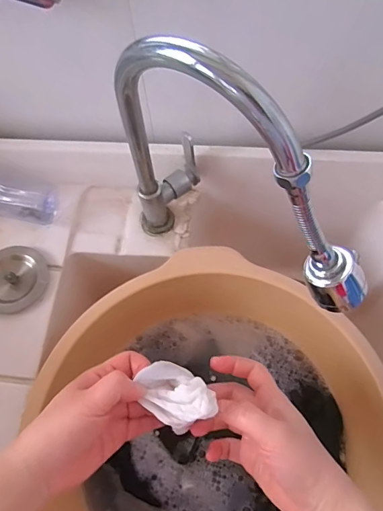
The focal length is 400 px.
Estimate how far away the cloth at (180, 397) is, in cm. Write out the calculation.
Endpoints: (146, 366), (207, 419)
Physical span ≈ 6.6 cm
Span in the image = sqrt((207 - 146)^2 + (419 - 366)^2) = 81 px
Distance = focal length * physical span / span in the image = 400 * 6.6 / 81 = 32.6 cm
